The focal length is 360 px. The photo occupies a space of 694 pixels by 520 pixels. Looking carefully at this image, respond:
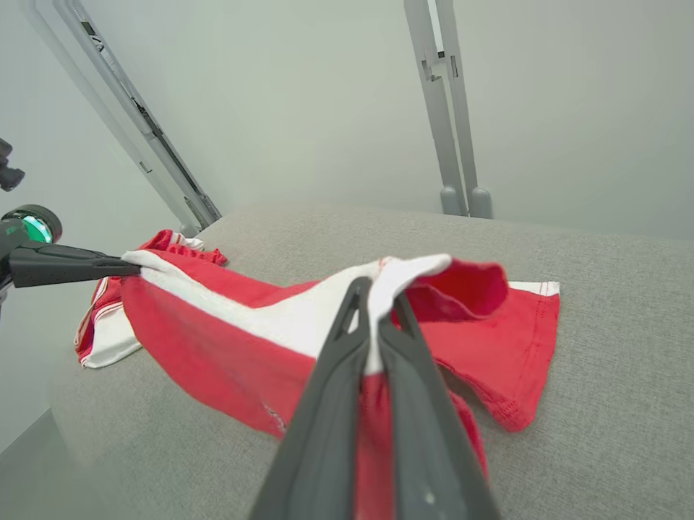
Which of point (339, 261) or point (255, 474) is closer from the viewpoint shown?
point (255, 474)

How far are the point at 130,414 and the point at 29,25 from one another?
37.88 inches

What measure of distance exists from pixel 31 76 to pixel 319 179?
0.722m

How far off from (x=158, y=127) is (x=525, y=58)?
117.3 centimetres

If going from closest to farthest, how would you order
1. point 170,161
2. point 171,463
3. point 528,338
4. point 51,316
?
point 528,338
point 171,463
point 51,316
point 170,161

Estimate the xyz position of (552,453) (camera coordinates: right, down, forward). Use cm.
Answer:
(14.0, 13.2, 23.4)

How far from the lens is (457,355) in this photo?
0.296m

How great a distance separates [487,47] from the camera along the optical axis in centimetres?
56.5

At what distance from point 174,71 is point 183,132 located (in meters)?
0.218

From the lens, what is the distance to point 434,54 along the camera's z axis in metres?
0.626

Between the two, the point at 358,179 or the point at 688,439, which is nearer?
the point at 688,439

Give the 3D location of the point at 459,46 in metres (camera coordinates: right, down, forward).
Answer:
(0.192, -0.364, 0.591)

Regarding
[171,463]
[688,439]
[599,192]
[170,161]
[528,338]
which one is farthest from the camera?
[170,161]

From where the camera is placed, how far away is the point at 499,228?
44.9cm

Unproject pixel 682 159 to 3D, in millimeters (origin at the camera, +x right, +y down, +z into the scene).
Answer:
(505, -152, 499)

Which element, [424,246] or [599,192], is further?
[599,192]

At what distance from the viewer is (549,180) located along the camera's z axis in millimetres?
647

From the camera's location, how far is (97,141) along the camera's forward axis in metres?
0.958

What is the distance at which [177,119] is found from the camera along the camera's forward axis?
119.5 centimetres

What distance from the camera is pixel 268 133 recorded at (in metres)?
1.003

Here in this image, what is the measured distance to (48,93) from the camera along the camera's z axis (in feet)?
2.832

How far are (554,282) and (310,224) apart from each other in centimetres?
38.8

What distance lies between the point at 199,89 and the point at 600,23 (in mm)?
976
